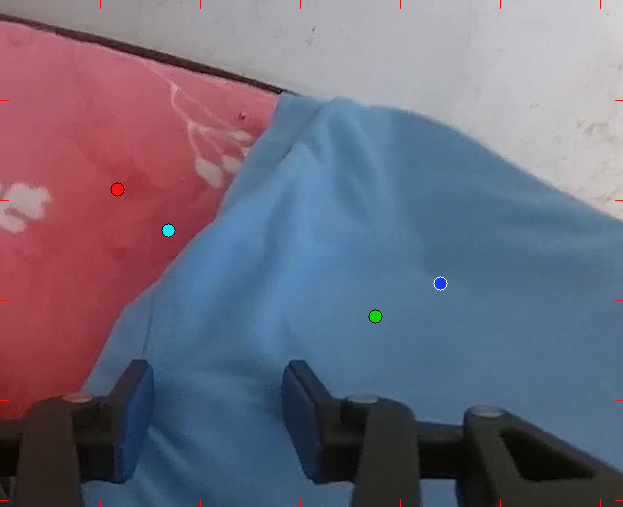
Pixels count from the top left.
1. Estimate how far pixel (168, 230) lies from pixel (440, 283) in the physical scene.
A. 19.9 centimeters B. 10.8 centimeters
B
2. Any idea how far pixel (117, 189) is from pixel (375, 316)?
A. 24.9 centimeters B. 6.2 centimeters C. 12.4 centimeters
C
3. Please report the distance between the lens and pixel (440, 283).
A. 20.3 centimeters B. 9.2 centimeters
A
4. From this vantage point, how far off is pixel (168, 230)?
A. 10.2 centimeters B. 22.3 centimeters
B
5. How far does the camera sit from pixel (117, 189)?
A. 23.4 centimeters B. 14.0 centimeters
A
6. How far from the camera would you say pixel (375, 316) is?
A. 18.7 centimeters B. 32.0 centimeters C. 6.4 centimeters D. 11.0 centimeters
A
